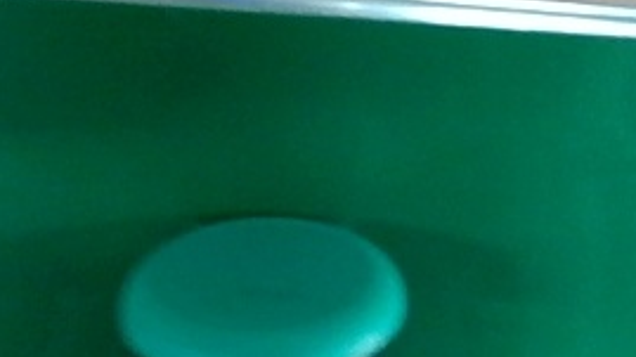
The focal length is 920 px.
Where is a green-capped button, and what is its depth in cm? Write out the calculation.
Location: (258, 306)
Opposite edges: (119, 308), (405, 308)
Apparent size = 405 − 119 = 286 px
Physical size ≈ 4.3 cm
Distance = focal length × physical size ÷ apparent size = 920 × 4.3 ÷ 286 = 13.8 cm
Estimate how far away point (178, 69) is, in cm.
13.5
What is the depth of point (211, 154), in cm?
14.0
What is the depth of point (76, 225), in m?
0.14
